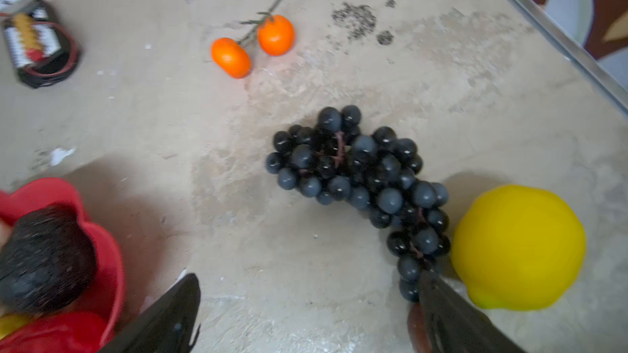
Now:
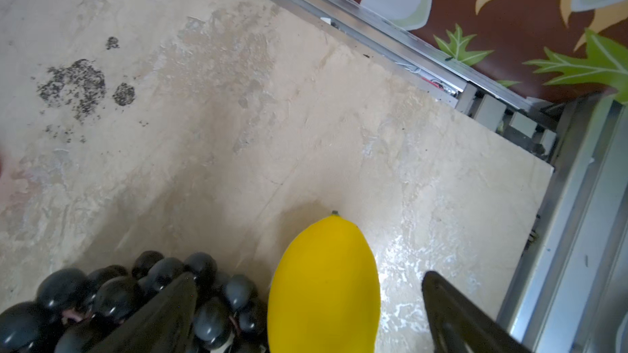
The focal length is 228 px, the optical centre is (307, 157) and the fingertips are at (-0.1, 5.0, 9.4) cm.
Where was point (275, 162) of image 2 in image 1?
[480, 135]
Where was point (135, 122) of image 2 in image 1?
[384, 57]
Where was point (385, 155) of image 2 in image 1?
[591, 185]
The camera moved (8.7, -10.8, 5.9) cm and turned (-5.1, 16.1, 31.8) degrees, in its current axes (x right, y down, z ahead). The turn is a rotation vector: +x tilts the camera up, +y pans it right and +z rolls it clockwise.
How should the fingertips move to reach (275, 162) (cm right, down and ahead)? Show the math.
In image 1: (480, 135)
Lens distortion: small
With the camera's turn undone = (480, 135) rotated by (5.1, -16.1, -31.8) degrees = (364, 57)
Shift in y = 57 - 162 = -105 px
Pixels from centre = 57 - 157 = -100 px
Depth = (focal length * move down - pixels from centre * move ahead) / shift = (228 * (-10.8) - (-100) * 5.9) / (-105) = (-2462.4 - (-590)) / (-105) = -1872.4 / (-105) = 17.8 cm
Right of the camera = (x - centre x) * depth / focal length = (275 - 307) * 17.8 / 228 = -2.5 cm
Down from the camera = (y - centre y) * depth / focal length = (162 - 157) * 17.8 / 228 = 0.4 cm
From the fingertips = (right, down, depth) - fingertips = (-2.5, 0.4, 17.8) - (-0.1, 5.0, 9.4) = (-2.4, -4.6, 8.4) cm
Would closing now pinch that exact spot? no
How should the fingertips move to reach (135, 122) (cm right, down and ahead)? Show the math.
In image 1: (384, 57)
Lens distortion: small
With the camera's turn undone = (384, 57) rotated by (5.1, -16.1, -31.8) degrees = (252, 26)
Shift in x = 252 - 135 = 117 px
Pixels from centre = 252 - 307 = -55 px
Depth = (focal length * move right - pixels from centre * move ahead) / shift = (228 * 8.7 - (-55) * 5.9) / 117 = (1983.6 - (-324.5)) / 117 = 2308.1 / 117 = 19.7 cm
Right of the camera: about -14.9 cm
Down from the camera: about -2.8 cm
From the fingertips = (right, down, depth) - fingertips = (-14.9, -2.8, 19.7) - (-0.1, 5.0, 9.4) = (-14.8, -7.8, 10.3) cm
Would closing now pinch that exact spot? no
